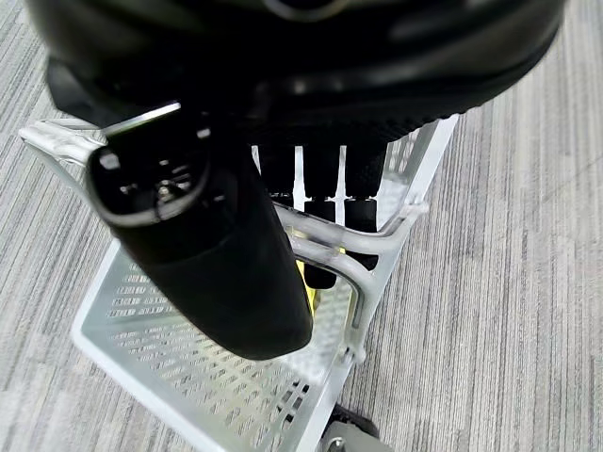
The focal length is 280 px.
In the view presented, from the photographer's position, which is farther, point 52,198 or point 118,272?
point 52,198

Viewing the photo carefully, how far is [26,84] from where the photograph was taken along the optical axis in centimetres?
76.8

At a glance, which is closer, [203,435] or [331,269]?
[331,269]

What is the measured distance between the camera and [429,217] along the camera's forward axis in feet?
2.06

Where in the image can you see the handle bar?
(330, 257)

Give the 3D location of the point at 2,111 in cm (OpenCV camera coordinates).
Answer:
(-80.2, -33.0, 74.8)

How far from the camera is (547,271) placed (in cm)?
58.9

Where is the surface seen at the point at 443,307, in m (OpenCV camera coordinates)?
(0.293, 0.151, 0.579)

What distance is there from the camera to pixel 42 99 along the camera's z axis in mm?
753

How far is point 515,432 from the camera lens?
51.8 cm

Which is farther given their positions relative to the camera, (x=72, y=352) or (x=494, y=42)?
(x=72, y=352)

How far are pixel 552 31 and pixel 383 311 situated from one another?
22.63 inches

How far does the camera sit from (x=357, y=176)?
0.12 metres

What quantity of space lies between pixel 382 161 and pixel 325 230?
0.127ft

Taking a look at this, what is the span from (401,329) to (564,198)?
474 millimetres

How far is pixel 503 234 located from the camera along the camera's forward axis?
0.61 meters

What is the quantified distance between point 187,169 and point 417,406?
0.64m

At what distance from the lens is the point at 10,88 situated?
76.7 cm
